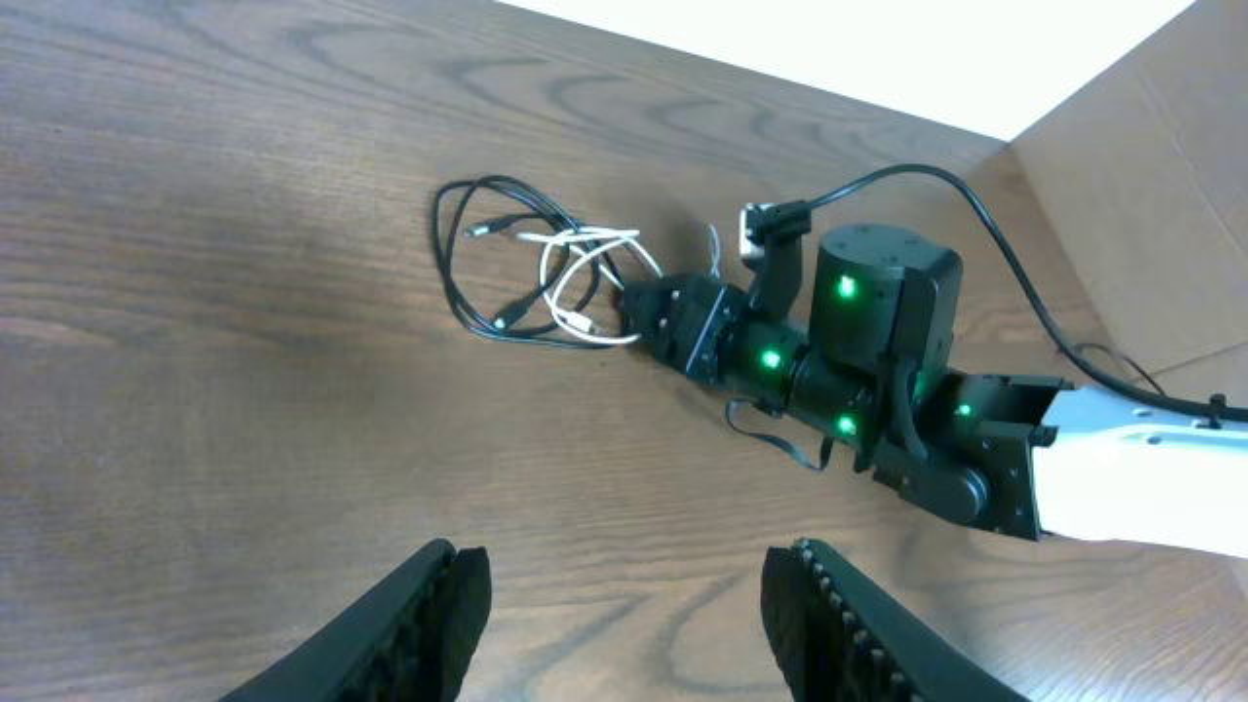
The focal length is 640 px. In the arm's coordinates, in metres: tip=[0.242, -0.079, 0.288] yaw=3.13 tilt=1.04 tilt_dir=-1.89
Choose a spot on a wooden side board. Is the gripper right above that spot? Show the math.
Wooden side board: at (266, 426)
Going straight down, the gripper lands at: (363, 663)
Error right in the image ≈ -0.075 m
Error up in the image ≈ 0.117 m
Image right, in the arm's axes = (cos(yaw), sin(yaw)) = (cos(3.13), sin(3.13)) = (-1.000, 0.012)
Image up, in the arm's axes = (-sin(yaw), cos(yaw)) = (-0.012, -1.000)
Move = error right · image right + error up · image up = -0.075 · (-1.000, 0.012) + 0.117 · (-0.012, -1.000) = (0.074, -0.118) m
New position = tip + move = (0.242, -0.079) + (0.074, -0.118) = (0.316, -0.197) m
Distance to move = √(0.074² + (-0.118)²) = 0.139 m
Lined up (within 0.02 m)? 0.139 ≥ 0.02, so no
